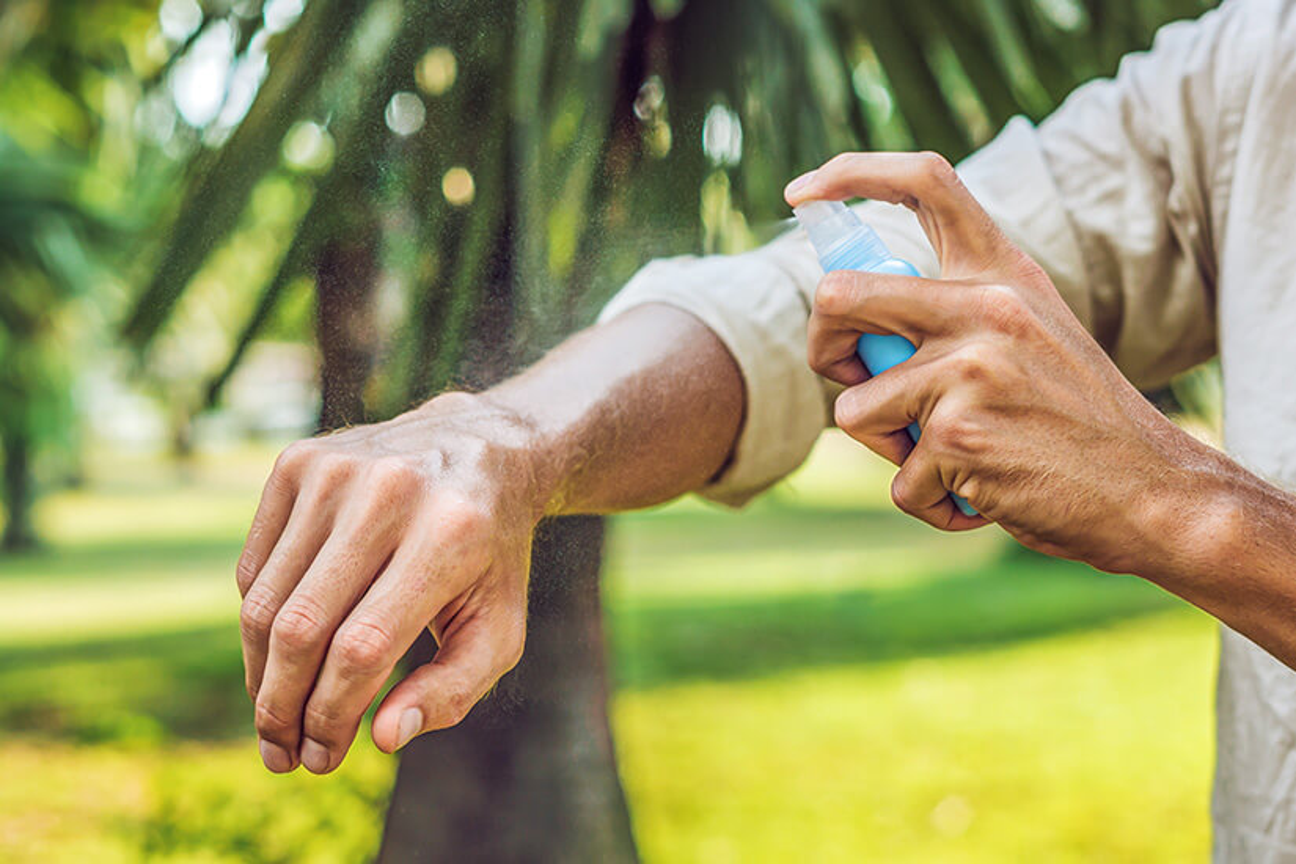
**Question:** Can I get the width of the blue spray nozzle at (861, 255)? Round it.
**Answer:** 3 cm

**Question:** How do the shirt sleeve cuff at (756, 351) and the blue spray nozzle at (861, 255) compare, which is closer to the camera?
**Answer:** The blue spray nozzle

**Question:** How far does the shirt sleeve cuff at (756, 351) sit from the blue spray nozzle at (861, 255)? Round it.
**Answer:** 13 cm

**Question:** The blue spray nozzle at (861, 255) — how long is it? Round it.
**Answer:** 12 cm

